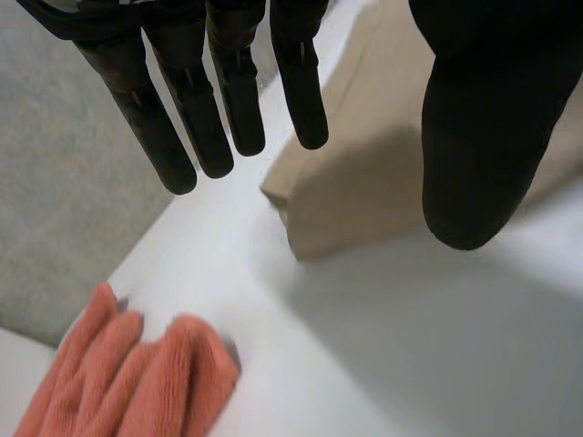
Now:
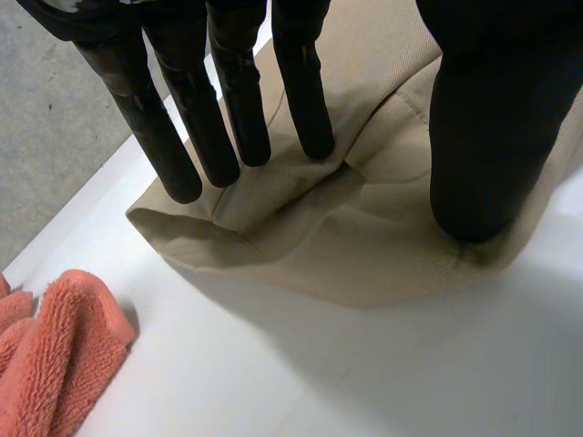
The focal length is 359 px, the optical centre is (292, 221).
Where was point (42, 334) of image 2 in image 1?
[167, 373]
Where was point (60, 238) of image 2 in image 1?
[155, 259]
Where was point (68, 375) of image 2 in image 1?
[188, 406]
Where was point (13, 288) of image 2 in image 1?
[119, 299]
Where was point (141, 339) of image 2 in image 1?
[244, 376]
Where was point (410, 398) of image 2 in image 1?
out of view
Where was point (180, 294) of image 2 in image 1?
[276, 339]
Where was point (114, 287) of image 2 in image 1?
[212, 319]
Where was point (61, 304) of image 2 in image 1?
[180, 347]
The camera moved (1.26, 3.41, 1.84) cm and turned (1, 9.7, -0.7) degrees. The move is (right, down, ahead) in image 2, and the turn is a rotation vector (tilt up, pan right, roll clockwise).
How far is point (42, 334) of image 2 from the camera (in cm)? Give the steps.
Same point in image 1: (167, 373)
Lens distortion: small
Corrected for the turn = (167, 373) rotated by (-1, -9.7, 0.7) degrees = (90, 391)
Disparity in y = 391 − 334 = 57 px
Pixels from centre = 391 − 221 = 170 px
Depth = (focal length × move down − pixels from centre × move ahead) / disparity = (359 × 3.41 − 170 × 1.84) / 57 = (1224.19 − 312.8) / 57 = 911.39 / 57 = 16.0 cm
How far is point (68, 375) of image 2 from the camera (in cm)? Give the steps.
Same point in image 1: (188, 406)
Lens distortion: small
Corrected for the turn = (188, 406) rotated by (-1, -9.7, 0.7) degrees = (114, 425)
Disparity in y = 425 − 375 = 50 px
Pixels from centre = 425 − 221 = 204 px
Depth = (focal length × move down − pixels from centre × move ahead) / disparity = (359 × 3.41 − 204 × 1.84) / 50 = (1224.19 − 375.36) / 50 = 848.83 / 50 = 17.0 cm
